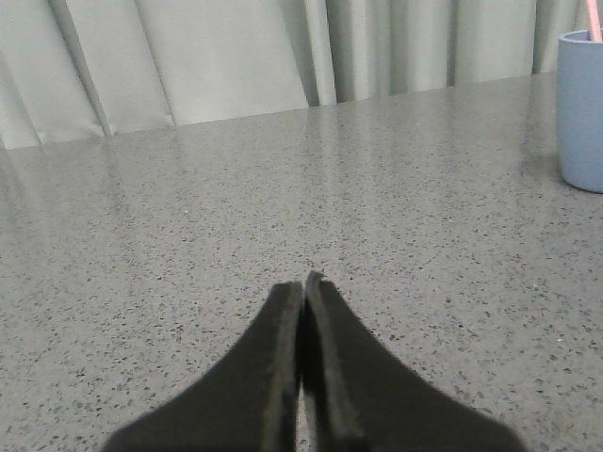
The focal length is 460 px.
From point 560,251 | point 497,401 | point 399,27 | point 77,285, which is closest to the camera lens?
point 497,401

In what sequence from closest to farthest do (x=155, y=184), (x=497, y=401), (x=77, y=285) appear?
1. (x=497, y=401)
2. (x=77, y=285)
3. (x=155, y=184)

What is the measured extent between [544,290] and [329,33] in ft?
1.70

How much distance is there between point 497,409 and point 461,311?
0.06m

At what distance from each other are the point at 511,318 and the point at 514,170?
0.642 feet

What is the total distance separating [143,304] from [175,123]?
0.43 meters

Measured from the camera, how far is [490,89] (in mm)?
650

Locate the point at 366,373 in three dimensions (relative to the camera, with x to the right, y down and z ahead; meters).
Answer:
(0.010, 0.027, 0.074)

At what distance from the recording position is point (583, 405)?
0.18 meters

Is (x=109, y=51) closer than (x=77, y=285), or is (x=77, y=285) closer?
(x=77, y=285)

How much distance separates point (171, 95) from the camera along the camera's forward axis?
2.105 ft

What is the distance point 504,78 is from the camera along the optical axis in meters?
0.70

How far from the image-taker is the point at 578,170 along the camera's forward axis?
0.33 meters

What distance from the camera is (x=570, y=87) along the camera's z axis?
0.31 metres

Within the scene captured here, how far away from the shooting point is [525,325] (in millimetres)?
219

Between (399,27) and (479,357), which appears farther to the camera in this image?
(399,27)

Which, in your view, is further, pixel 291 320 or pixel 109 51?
pixel 109 51

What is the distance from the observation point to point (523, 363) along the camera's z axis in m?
0.20

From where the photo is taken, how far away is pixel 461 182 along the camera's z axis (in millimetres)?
377

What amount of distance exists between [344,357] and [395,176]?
0.34 m

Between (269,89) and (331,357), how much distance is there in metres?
0.60

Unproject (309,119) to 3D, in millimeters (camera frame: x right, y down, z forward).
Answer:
(10, -114, 614)

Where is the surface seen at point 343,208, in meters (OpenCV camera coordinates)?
(0.032, 0.003, 0.355)
